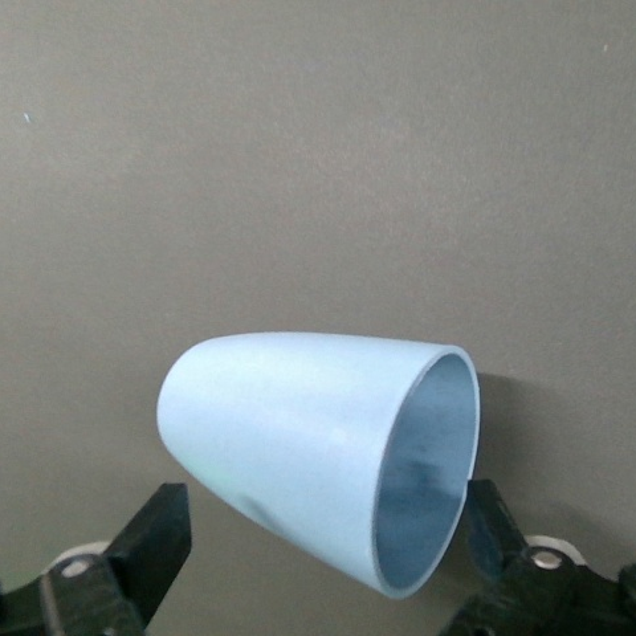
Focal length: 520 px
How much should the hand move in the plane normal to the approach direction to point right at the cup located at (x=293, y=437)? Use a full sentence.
The end effector points straight at the cup located at (x=293, y=437) after shifting 0.9 centimeters to the left and 3.1 centimeters up.

